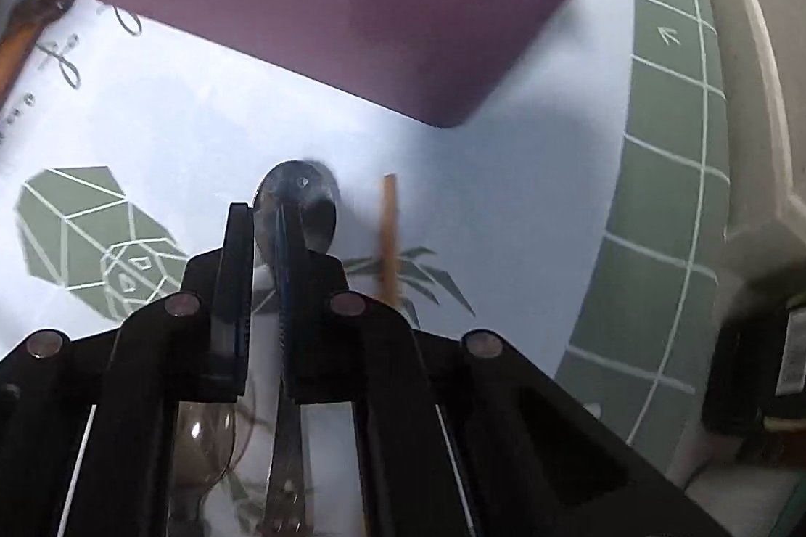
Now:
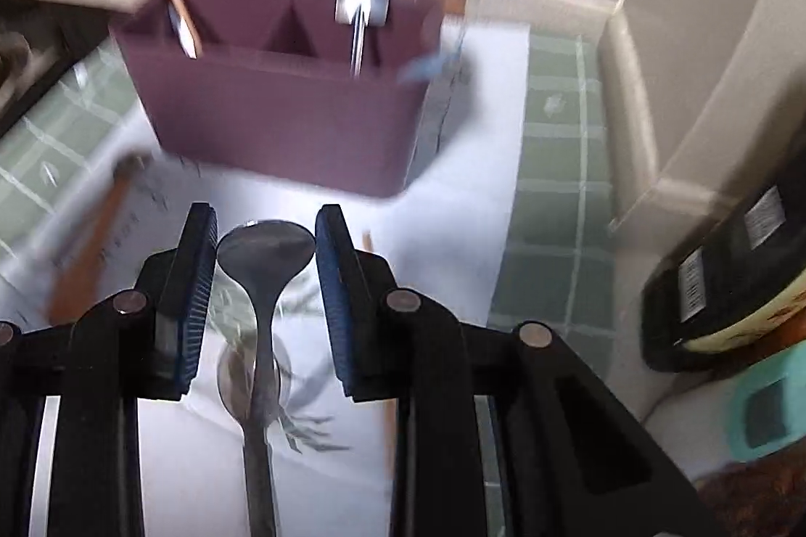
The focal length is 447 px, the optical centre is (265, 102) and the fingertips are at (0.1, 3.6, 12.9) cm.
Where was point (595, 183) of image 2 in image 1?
[714, 172]
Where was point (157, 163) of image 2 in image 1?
[78, 14]
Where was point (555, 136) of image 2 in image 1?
[671, 83]
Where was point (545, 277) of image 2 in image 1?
[649, 297]
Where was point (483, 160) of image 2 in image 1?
[583, 87]
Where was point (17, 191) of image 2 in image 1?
out of view
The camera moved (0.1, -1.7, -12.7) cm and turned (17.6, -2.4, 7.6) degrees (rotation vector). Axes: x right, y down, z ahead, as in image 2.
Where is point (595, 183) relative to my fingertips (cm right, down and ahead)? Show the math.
Same point in image 1: (714, 172)
Lens distortion: too large to triangulate
Depth by eye ≈ 23.1 cm
Right of the camera ≈ 21.7 cm
Down from the camera ≈ 5.4 cm
Offset = (right, down, depth) - fingertips = (21.7, 5.4, 23.1) - (0.1, 3.6, 12.9) = (21.6, 1.8, 10.2) cm
Between the fingers? no
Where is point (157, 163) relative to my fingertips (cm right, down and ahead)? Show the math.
Same point in image 1: (78, 14)
Lens distortion: too large to triangulate
Depth by eye ≈ 32.2 cm
Right of the camera ≈ -8.0 cm
Down from the camera ≈ 4.6 cm
Offset = (right, down, depth) - fingertips = (-8.0, 4.6, 32.2) - (0.1, 3.6, 12.9) = (-8.1, 1.0, 19.3) cm
Between the fingers? no
